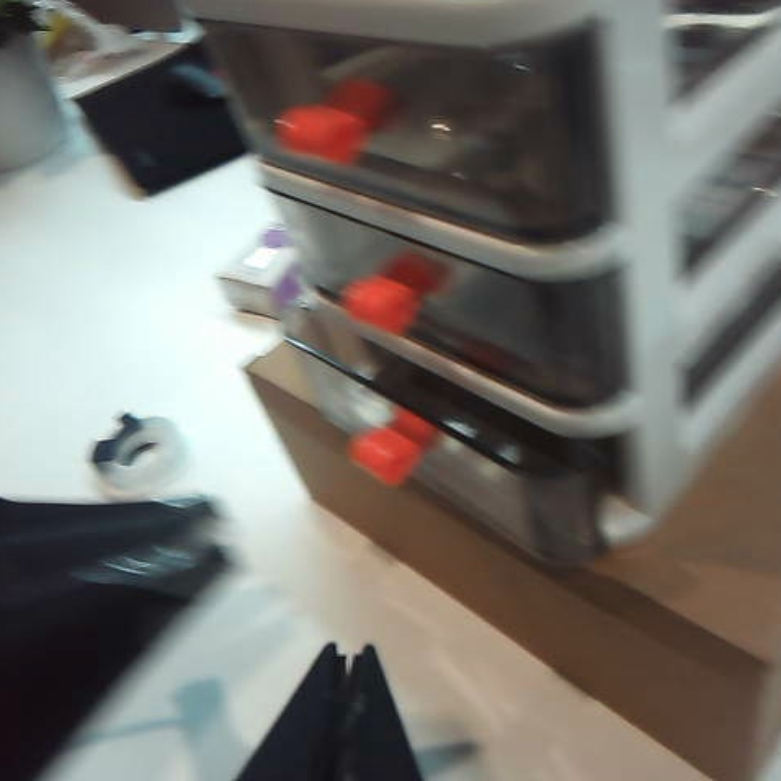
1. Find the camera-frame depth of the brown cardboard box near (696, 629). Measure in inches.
8.1 inches.
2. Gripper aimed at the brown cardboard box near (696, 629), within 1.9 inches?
No.
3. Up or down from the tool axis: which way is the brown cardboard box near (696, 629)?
Down.
